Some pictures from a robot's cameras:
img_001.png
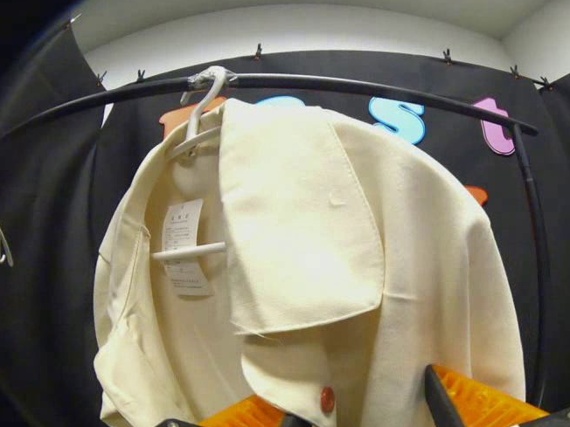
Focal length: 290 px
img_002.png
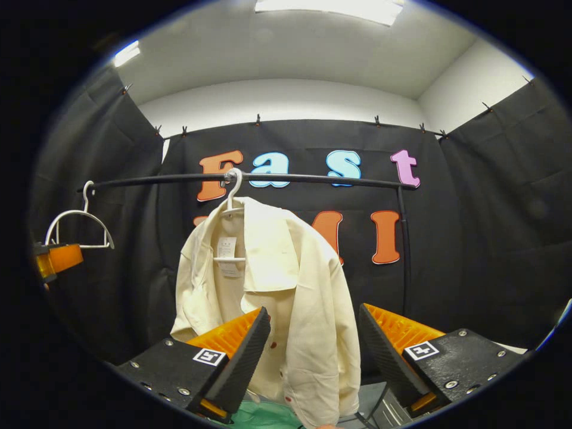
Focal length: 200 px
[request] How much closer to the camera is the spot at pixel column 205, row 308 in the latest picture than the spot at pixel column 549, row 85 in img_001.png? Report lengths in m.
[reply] 0.562 m
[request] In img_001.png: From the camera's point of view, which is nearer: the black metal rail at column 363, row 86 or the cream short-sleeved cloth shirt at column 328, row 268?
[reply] The cream short-sleeved cloth shirt
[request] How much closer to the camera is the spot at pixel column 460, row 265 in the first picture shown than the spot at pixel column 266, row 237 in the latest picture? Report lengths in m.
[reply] 0.159 m
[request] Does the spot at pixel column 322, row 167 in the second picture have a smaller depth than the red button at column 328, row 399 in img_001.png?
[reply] No
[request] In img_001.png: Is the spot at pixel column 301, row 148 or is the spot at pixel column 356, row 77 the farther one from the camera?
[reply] The spot at pixel column 356, row 77
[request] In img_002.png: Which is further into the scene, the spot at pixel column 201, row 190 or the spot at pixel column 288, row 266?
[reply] The spot at pixel column 201, row 190
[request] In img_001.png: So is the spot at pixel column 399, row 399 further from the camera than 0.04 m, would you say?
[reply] Yes
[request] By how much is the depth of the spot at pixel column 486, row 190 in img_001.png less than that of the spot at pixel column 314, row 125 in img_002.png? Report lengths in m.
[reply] 0.343 m
